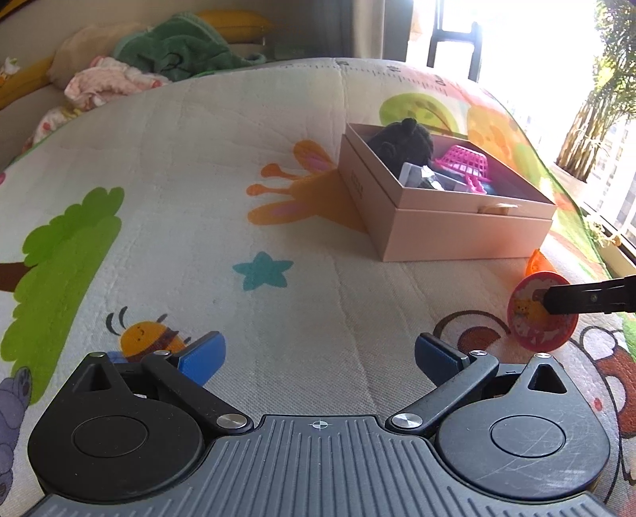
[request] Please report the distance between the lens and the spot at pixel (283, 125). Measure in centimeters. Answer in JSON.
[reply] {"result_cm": 38.6}
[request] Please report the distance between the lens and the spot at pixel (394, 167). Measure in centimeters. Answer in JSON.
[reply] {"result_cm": 31.1}
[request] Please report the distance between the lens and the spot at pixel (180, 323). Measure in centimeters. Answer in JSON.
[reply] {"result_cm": 18.1}
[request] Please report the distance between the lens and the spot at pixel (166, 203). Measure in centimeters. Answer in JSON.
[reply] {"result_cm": 29.9}
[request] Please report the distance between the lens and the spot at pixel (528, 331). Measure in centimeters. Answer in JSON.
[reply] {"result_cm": 16.0}
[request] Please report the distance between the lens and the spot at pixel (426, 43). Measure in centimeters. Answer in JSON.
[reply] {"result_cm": 243.8}
